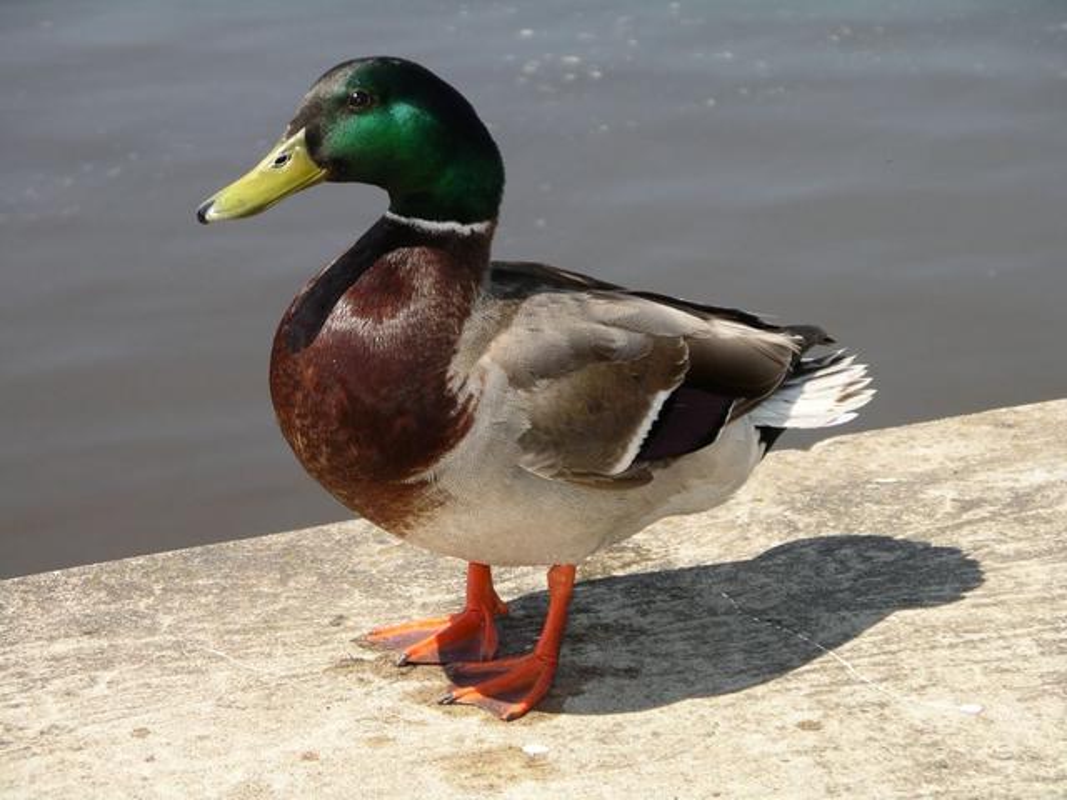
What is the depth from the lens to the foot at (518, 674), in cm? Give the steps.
Edges: (576, 568), (443, 702)
True span across the view ≈ 8.6 cm
Span in the image = √((576 − 443)² + (702 − 568)²) = 189 px
Focal length ≈ 4120 px
Depth = focal length × true span / span in the image = 4120 × 8.6 / 189 = 187.5 cm
